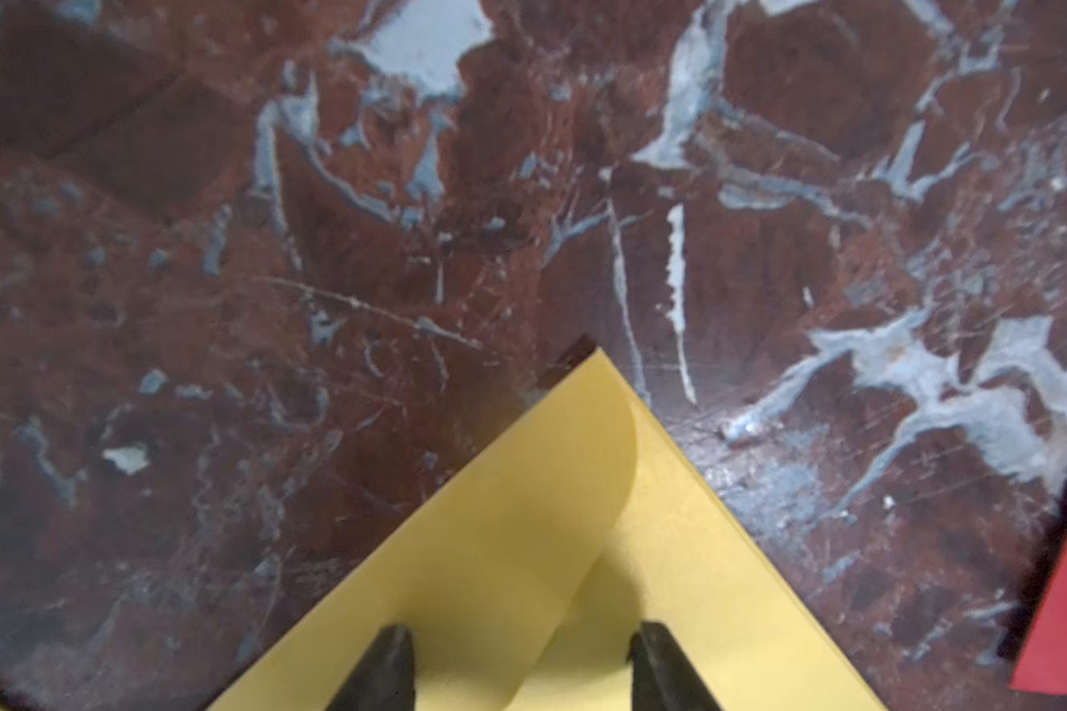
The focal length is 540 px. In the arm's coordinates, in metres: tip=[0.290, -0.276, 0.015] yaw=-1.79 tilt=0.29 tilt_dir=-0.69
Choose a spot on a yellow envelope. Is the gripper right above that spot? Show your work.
Yellow envelope: pixel (671, 574)
Where the gripper would land: (521, 639)
Error right in the image ≈ 0.027 m
Error up in the image ≈ 0.010 m
Image right, in the arm's axes = (cos(yaw), sin(yaw)) = (cos(-1.79), sin(-1.79)) = (-0.217, -0.976)
Image up, in the arm's axes = (-sin(yaw), cos(yaw)) = (0.976, -0.217)
Move = error right * image right + error up * image up = 0.027 * (-0.217, -0.976) + 0.010 * (0.976, -0.217) = (0.004, -0.029) m
Target = tip + move = (0.290, -0.276) + (0.004, -0.029) = (0.294, -0.305) m
Distance to move = sqrt(0.004^2 + (-0.029)^2) = 0.029 m
Lined up (within 0.02 m)? 0.029 >= 0.02, so no
